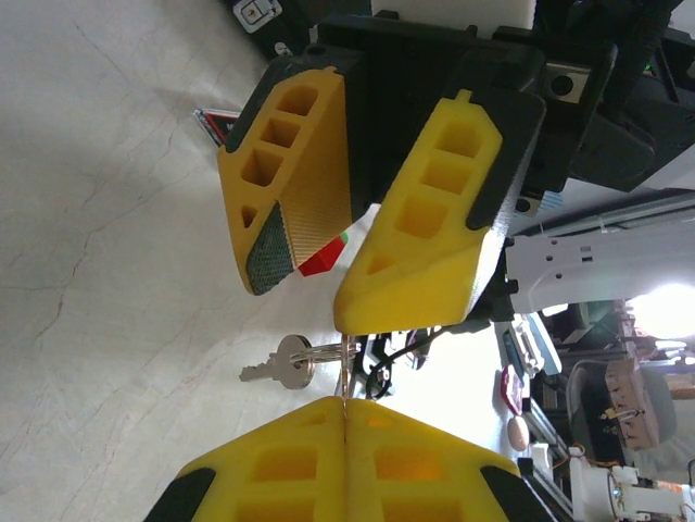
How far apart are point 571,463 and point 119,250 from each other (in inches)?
38.86

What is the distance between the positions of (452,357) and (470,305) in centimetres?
53.9

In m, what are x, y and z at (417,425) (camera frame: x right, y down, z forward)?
(0.014, 0.029, 0.076)

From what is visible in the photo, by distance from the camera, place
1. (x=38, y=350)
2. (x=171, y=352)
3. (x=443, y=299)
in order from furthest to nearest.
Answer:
(x=171, y=352), (x=38, y=350), (x=443, y=299)

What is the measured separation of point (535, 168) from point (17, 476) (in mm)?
263

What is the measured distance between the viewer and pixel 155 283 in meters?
0.278

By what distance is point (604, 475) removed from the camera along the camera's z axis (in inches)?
34.13

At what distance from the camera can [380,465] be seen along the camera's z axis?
6.7cm

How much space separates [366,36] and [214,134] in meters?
0.236

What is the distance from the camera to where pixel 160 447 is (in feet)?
0.843

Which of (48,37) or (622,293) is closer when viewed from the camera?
(48,37)

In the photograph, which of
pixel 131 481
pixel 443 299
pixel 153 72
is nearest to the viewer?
pixel 443 299

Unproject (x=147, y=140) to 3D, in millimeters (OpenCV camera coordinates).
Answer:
(-134, -84, 293)

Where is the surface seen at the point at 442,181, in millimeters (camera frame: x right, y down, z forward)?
(25, -20, 104)

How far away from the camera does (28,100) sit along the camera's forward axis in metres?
0.238

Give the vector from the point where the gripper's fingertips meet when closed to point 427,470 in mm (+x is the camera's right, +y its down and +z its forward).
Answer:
(14, 0, -22)

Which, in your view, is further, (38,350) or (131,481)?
(131,481)

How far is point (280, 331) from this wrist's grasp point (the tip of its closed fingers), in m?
0.271

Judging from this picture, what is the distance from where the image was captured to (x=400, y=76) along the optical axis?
5.27 inches

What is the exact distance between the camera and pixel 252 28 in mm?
380

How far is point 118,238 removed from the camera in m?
0.264

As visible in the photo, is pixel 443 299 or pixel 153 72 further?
pixel 153 72

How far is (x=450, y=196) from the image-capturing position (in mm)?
97

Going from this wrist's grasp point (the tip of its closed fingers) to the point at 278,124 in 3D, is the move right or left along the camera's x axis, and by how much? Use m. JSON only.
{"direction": "left", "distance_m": 0.018}

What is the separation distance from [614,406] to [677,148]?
4.631 feet

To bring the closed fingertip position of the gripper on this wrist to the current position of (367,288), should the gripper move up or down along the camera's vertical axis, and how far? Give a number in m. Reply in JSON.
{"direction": "up", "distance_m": 0.029}

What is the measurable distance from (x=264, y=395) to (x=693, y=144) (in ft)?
1.007
